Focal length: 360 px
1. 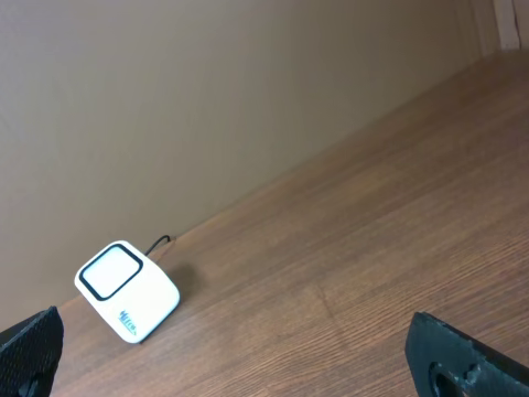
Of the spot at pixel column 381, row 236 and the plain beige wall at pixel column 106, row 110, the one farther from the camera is the plain beige wall at pixel column 106, row 110.
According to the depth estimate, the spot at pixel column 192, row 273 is 51.0 cm from the camera.
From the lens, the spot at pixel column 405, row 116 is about 60.2 cm away.
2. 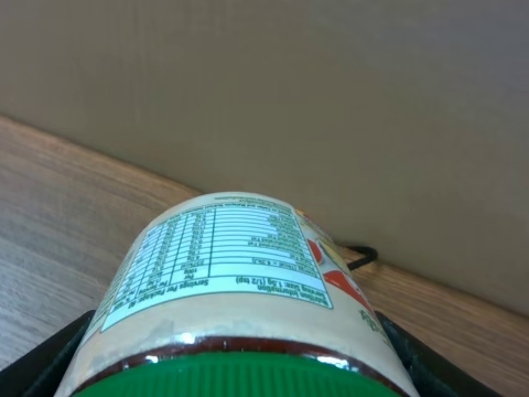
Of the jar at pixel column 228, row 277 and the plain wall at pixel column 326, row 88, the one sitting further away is the plain wall.
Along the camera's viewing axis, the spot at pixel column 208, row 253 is 7.6 cm out.
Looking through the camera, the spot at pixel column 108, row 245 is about 24.2 cm away.
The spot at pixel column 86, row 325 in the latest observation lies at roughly 7.6 cm from the camera.
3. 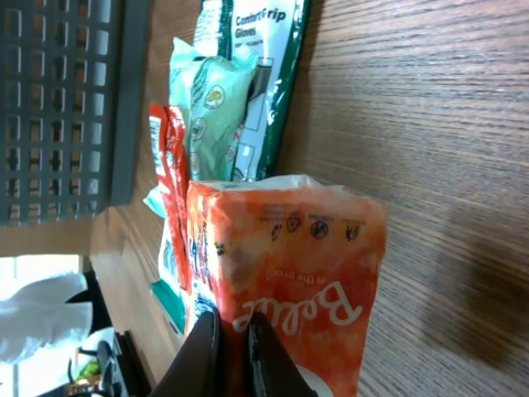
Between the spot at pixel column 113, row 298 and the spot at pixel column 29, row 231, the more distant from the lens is the spot at pixel column 29, row 231.
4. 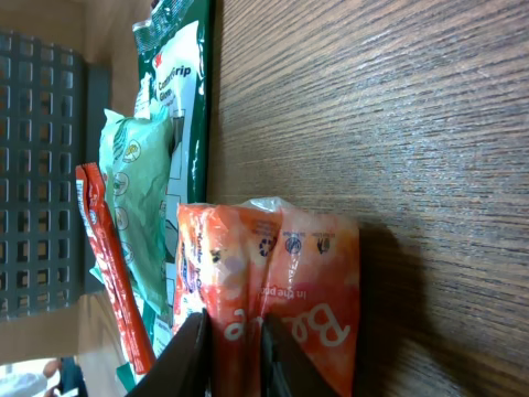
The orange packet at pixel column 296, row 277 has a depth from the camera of 9.1 cm.
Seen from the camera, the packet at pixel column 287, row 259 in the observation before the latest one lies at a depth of 9.0 cm.
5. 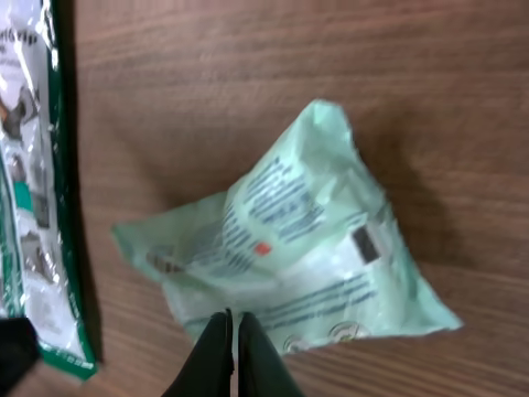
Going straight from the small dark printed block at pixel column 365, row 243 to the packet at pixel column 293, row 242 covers 2.2 cm.
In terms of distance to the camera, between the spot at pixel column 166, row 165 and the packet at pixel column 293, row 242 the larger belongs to the spot at pixel column 166, row 165.
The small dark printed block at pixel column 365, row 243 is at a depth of 10.6 cm.
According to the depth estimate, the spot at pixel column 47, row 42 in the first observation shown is 48.2 cm from the camera.
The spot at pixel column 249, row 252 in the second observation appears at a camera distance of 7.6 cm.
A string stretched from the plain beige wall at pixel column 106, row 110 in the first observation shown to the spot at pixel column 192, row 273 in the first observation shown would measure 28.3 cm.
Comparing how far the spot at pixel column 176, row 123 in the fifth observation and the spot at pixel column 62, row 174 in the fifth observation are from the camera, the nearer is the spot at pixel column 176, row 123 in the fifth observation.
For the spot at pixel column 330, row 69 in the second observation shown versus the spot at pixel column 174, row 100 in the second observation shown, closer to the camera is the spot at pixel column 330, row 69 in the second observation shown.
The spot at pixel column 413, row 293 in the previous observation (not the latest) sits 9.5 cm from the camera.
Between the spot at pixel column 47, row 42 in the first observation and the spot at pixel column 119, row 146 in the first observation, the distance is 17.6 cm.
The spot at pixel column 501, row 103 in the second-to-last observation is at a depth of 7.9 cm.
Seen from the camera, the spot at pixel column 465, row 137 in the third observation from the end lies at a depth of 12.2 cm.
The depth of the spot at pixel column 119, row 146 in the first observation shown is 56.0 cm.
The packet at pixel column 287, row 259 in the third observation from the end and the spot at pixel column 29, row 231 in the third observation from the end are 84.2 cm apart.
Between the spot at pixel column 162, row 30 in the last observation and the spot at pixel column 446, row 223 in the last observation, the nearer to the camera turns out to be the spot at pixel column 446, row 223 in the last observation.
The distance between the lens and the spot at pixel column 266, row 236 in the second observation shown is 8.3 cm.
